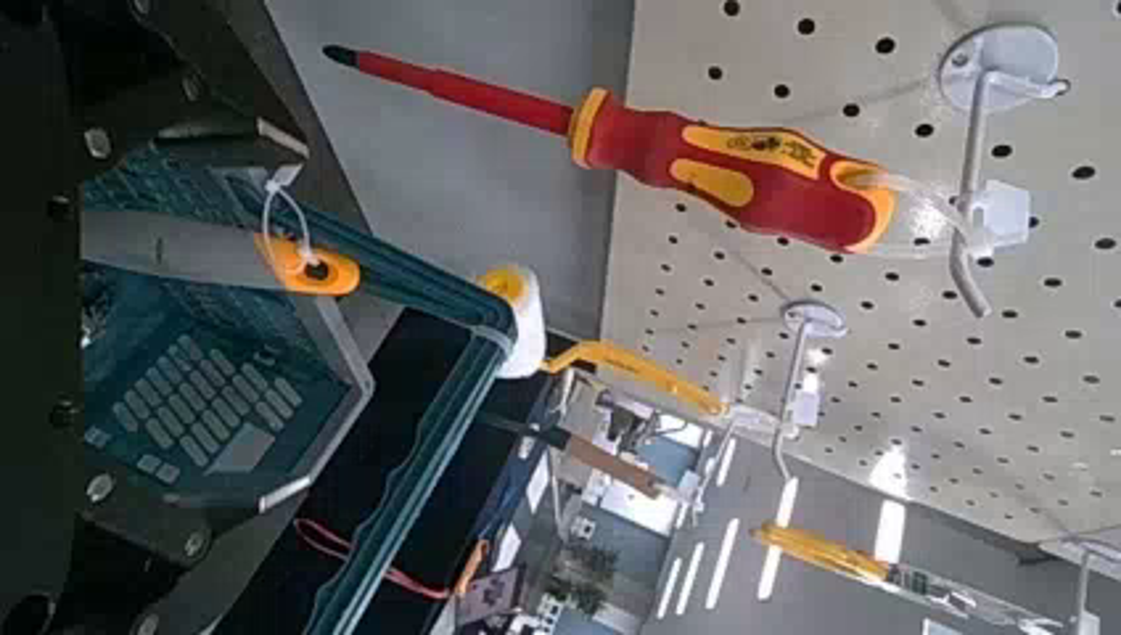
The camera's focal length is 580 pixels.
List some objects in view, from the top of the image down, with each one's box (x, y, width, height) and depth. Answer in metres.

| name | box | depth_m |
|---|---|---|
| white pegboard | [603, 0, 518, 540] | 0.360 |
| white metal hook | [939, 24, 132, 294] | 0.199 |
| red yellow screwdriver | [325, 45, 571, 206] | 0.165 |
| teal plastic basket | [85, 148, 431, 487] | 0.321 |
| white metal hook | [772, 299, 77, 183] | 0.352 |

